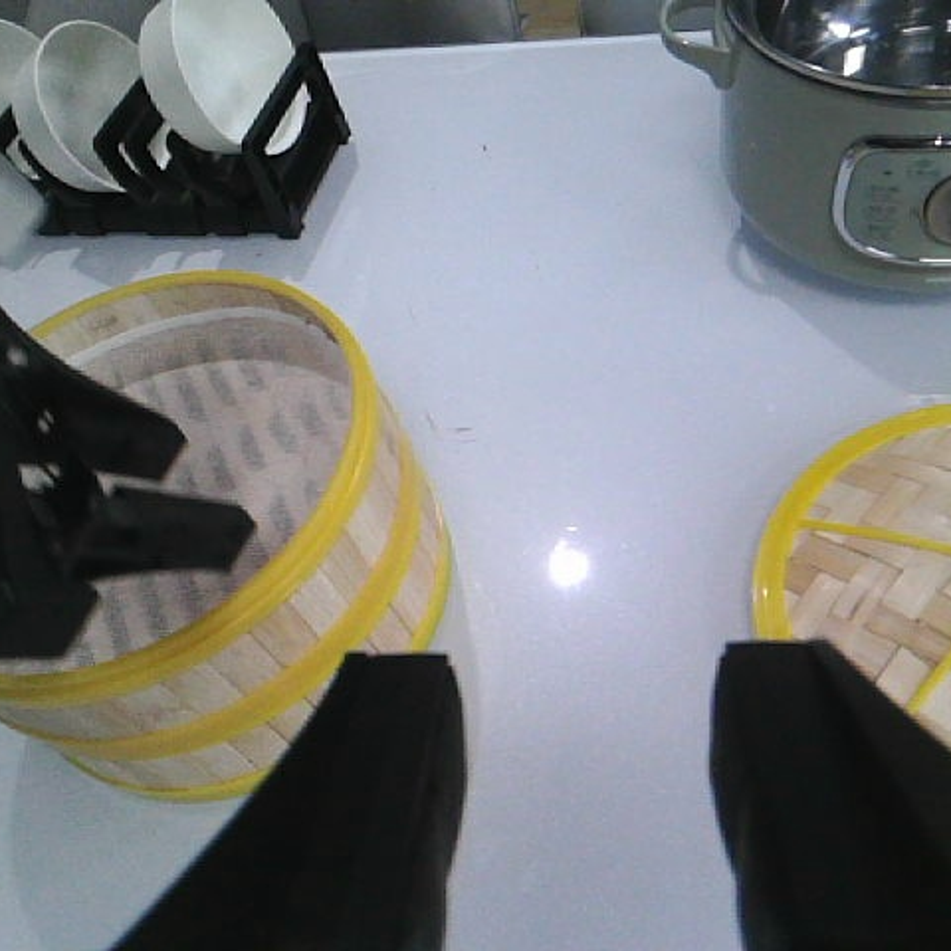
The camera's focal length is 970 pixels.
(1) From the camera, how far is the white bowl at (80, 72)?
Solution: Roughly 27.4 inches from the viewpoint.
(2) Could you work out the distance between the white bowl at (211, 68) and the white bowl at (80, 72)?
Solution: It's about 4.1 inches.
